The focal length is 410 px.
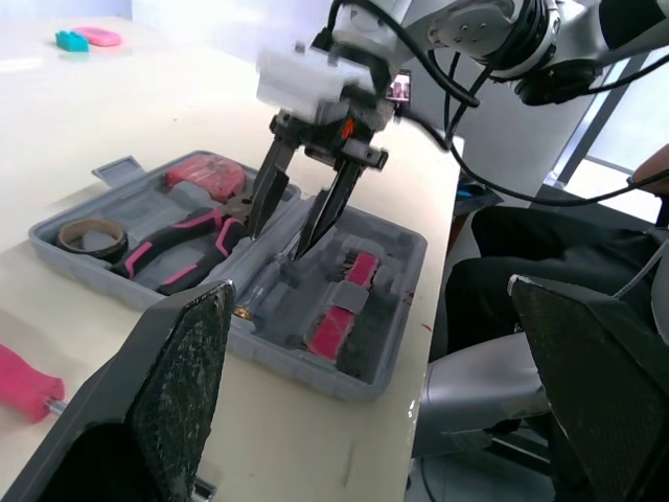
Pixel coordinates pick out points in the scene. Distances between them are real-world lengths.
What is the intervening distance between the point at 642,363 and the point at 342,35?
0.779 ft

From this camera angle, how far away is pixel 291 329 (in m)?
0.248

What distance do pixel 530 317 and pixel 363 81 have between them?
151mm

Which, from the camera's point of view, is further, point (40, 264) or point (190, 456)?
point (40, 264)

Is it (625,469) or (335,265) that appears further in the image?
(335,265)

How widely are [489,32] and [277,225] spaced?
0.663 feet

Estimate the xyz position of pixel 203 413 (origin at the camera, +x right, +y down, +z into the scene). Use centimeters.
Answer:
(-2.7, 3.1, 7.9)

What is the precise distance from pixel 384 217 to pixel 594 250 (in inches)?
29.40

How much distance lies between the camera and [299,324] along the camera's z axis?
25.3 cm

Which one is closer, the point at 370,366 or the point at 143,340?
the point at 143,340

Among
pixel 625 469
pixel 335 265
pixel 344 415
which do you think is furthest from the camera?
pixel 335 265

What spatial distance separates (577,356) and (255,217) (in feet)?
0.791

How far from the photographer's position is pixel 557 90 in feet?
1.075

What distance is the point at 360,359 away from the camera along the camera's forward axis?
0.782ft

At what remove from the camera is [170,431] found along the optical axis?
6.5cm

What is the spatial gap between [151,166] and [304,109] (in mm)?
248

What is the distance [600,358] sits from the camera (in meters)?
0.070

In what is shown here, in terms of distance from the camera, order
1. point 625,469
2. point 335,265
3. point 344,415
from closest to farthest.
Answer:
point 625,469, point 344,415, point 335,265

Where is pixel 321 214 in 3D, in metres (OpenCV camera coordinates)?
(-0.012, -0.026, 0.279)

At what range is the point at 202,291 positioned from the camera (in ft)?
0.285

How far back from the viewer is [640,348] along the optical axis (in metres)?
0.064

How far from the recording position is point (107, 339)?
21.8 centimetres

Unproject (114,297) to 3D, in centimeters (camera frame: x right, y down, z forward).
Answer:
(-13.3, 2.6, 23.9)
